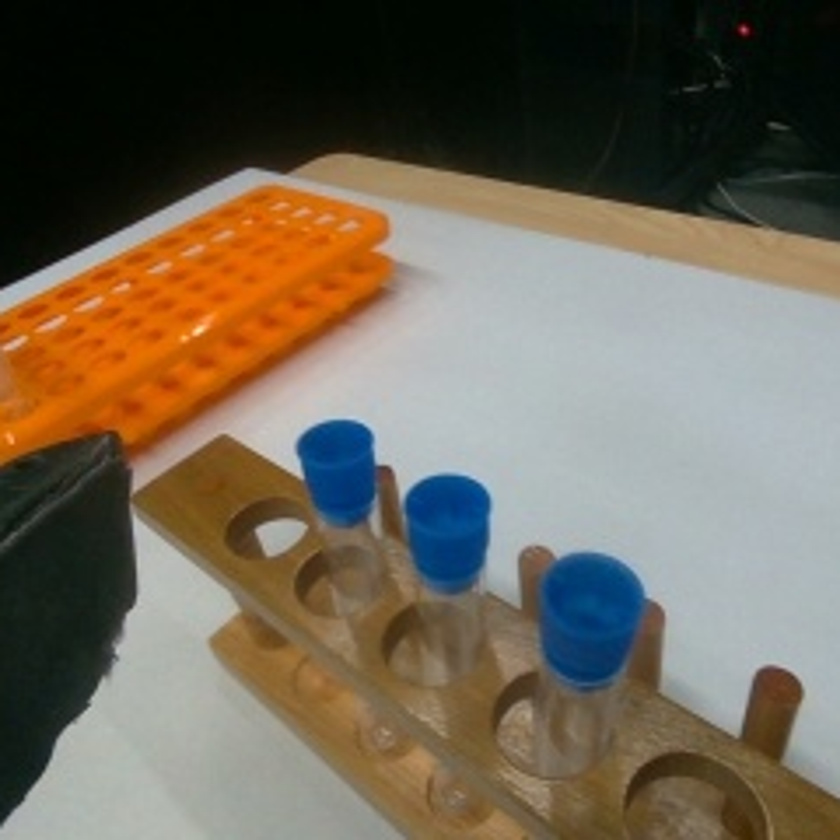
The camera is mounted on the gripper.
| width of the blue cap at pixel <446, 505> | 1.4 cm |
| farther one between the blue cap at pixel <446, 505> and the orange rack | The orange rack |
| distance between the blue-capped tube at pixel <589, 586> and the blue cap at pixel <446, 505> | 3.2 cm |
